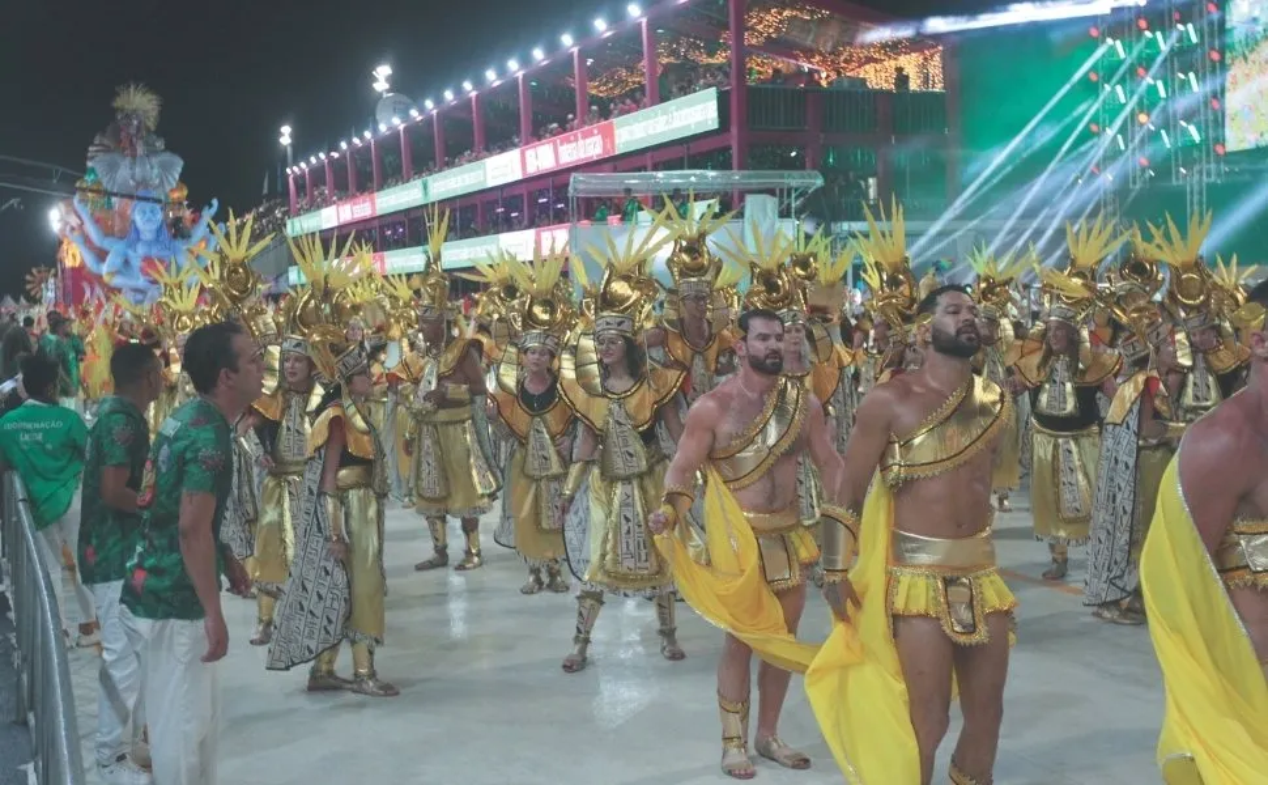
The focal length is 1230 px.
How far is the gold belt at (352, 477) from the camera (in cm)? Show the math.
Edges: (336, 479), (373, 475)
Real size ≈ 19.4 cm
Size in pixels = √((373 − 336)² + (479 − 475)²) = 37 px
Distance from the camera = focal length × real size / size in pixels = 1230 × 19.4 / 37 = 644.9 cm
